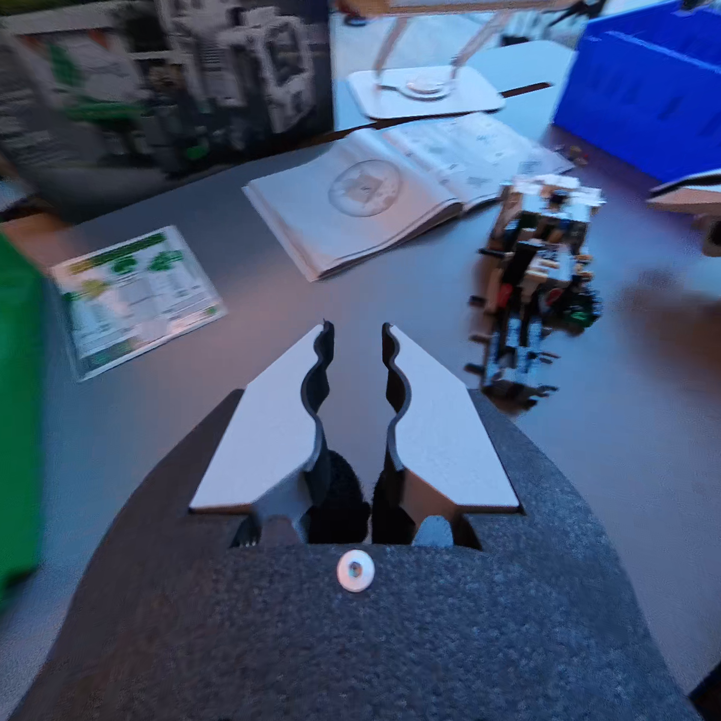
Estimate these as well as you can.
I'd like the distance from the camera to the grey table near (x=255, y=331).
Along the camera's viewing axis, the grey table near (x=255, y=331) is 263 millimeters out.
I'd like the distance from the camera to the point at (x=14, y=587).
Along the camera's viewing axis, the point at (x=14, y=587) is 175 millimeters out.
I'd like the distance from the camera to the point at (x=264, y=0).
Along the camera's viewing axis, the point at (x=264, y=0) is 295 millimeters out.
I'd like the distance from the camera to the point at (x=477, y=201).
Along the camera's viewing axis, the point at (x=477, y=201) is 340 millimeters out.
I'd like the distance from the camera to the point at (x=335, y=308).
Along the camera's viewing axis, the point at (x=335, y=308) is 277 millimeters out.
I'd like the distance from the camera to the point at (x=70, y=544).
Along the camera's viewing axis, the point at (x=70, y=544) is 185 millimeters out.
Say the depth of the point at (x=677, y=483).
Seen from the camera, the point at (x=677, y=483) lies at a depth of 210 millimeters.
